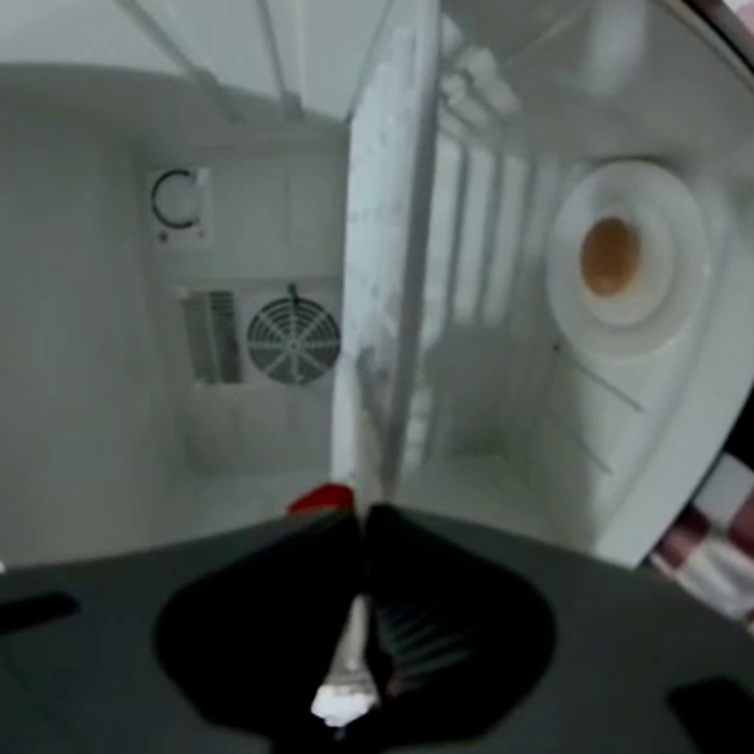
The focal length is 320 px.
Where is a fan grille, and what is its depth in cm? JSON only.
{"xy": [295, 333], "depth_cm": 26.7}
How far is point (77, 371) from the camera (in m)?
0.163
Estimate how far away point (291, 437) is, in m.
0.321
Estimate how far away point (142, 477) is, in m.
0.234
